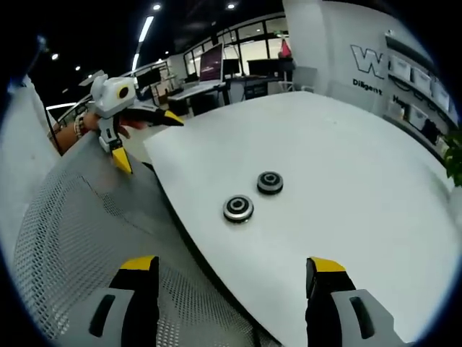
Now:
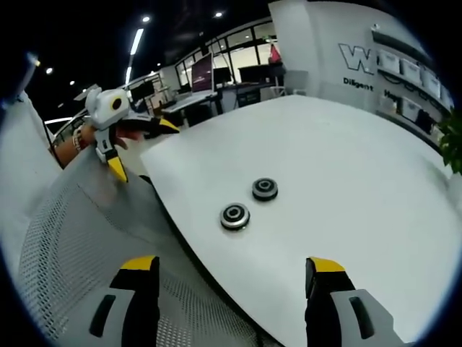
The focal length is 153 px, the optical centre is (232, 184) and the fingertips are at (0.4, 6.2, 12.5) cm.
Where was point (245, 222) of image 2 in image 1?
[248, 215]
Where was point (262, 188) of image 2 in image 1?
[267, 181]
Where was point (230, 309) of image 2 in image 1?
[228, 303]
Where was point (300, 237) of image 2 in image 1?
[303, 234]
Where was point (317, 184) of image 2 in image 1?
[322, 182]
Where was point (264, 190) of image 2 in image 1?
[270, 183]
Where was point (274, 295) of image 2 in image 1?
[275, 292]
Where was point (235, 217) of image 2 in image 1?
[239, 210]
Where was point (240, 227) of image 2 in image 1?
[242, 220]
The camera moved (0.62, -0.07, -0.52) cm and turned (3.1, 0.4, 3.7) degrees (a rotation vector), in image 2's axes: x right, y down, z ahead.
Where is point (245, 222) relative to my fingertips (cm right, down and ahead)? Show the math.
In image 1: (248, 215)
Lens distortion: small
With the camera's turn undone = (248, 215) rotated by (-3.1, -0.4, -3.7) degrees = (249, 223)
Disparity in x = 249 − 245 = 4 px, too small to triangulate
Estimated depth ≈ 20.7 cm
Right of the camera = (x − centre x) × depth / focal length = (245 − 232) × 20.7 / 153 = 1.8 cm
Down from the camera = (y − centre y) × depth / focal length = (222 − 184) × 20.7 / 153 = 5.1 cm
Offset = (right, down, depth) − fingertips = (1.8, 5.1, 20.7) − (0.4, 6.2, 12.5) = (1.4, -1.1, 8.2) cm
Between the fingers? no
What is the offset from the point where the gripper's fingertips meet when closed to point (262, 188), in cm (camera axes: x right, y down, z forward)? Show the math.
In image 1: (267, 181)
Lens distortion: small
With the camera's turn undone = (267, 181) rotated by (-3.1, -0.4, -3.7) degrees = (266, 187)
Disparity in x = 266 − 262 = 4 px, too small to triangulate
Estimated depth ≈ 23.9 cm
Right of the camera = (x − centre x) × depth / focal length = (262 − 232) × 23.9 / 153 = 4.7 cm
Down from the camera = (y − centre y) × depth / focal length = (188 − 184) × 23.9 / 153 = 0.6 cm
Offset = (right, down, depth) − fingertips = (4.7, 0.6, 23.9) − (0.4, 6.2, 12.5) = (4.3, -5.6, 11.4) cm
Between the fingers? no
